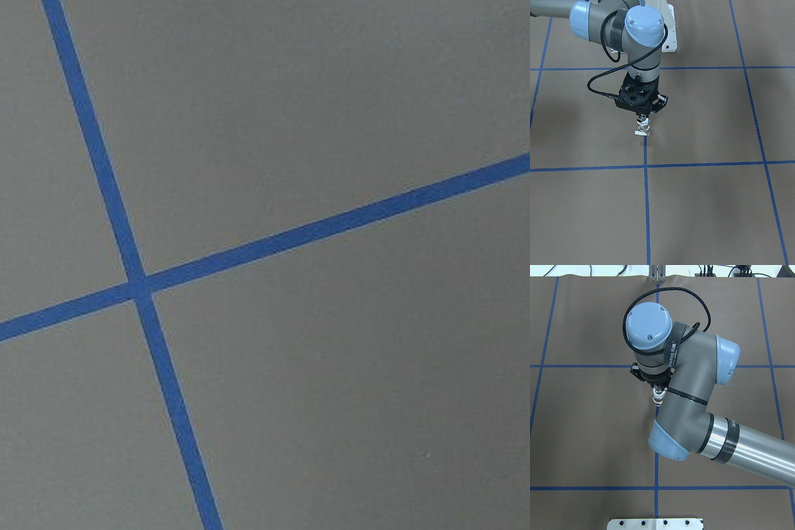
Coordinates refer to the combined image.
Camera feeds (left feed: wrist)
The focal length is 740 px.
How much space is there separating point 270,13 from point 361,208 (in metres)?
0.121

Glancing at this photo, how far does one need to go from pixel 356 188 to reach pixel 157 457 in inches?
7.40

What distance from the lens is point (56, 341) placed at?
1.366 ft

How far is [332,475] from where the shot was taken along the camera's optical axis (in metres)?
0.409

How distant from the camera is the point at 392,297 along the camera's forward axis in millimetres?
415

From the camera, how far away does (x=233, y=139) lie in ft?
1.388

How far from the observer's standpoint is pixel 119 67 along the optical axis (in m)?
0.427

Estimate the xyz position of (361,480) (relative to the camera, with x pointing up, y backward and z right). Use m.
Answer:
(-0.119, -0.408, 0.054)

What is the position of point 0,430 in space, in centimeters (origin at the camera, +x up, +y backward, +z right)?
(-9.5, -41.3, -15.2)

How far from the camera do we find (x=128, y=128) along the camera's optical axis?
425mm

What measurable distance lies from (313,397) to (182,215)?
0.417ft

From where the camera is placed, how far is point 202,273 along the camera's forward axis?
418mm

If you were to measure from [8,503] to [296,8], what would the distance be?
325 mm

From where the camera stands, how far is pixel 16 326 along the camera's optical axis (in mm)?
417

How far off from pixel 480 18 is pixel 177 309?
0.232m

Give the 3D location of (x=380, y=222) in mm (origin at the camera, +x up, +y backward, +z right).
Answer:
(23, -419, 64)

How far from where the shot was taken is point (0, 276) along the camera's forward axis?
419mm

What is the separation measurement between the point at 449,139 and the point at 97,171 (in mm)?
198
